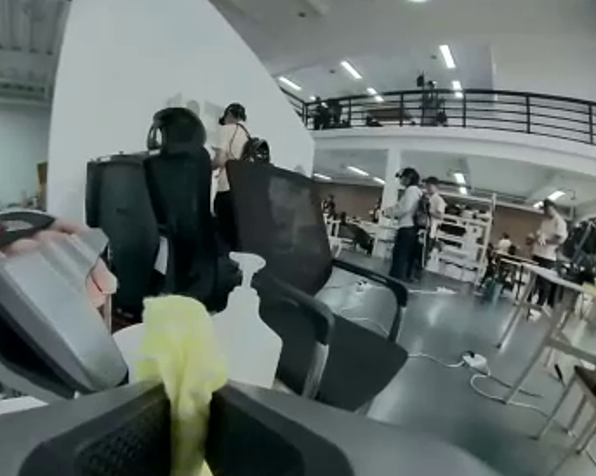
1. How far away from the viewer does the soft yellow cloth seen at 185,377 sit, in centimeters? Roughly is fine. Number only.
8
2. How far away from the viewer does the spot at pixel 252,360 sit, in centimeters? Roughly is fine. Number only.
27
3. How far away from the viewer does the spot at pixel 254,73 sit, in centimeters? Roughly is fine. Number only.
312
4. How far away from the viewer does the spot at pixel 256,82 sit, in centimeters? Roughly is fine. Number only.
317
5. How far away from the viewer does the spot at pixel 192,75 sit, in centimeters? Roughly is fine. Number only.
230
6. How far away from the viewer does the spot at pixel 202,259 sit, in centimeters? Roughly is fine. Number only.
95
